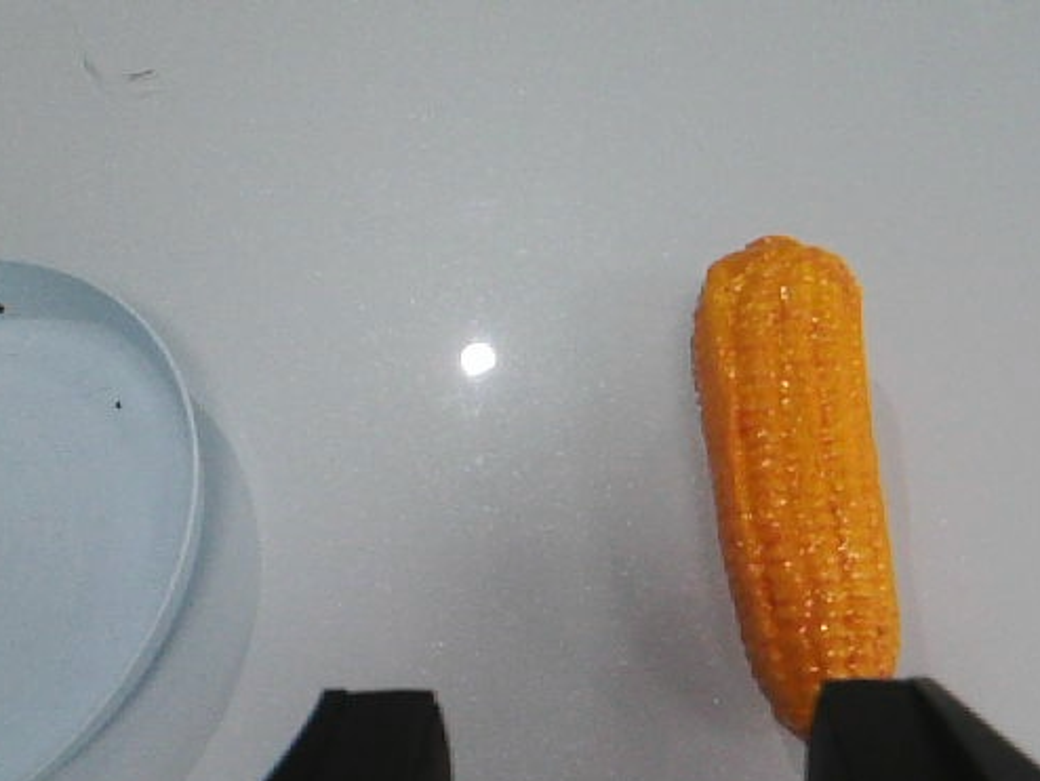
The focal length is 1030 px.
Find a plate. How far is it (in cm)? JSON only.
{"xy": [70, 474], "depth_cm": 32.1}
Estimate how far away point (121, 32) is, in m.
0.40
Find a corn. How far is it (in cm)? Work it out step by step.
Location: (782, 373)
Opposite edges: (713, 495), (876, 475)
Size in the image = √((876 - 713)² + (495 - 475)²) = 164 px
Real size ≈ 4.0 cm
Depth = focal length × real size / size in the image = 1030 × 4.0 / 164 = 25.1 cm
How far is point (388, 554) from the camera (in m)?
0.30
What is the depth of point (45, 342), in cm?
34.3
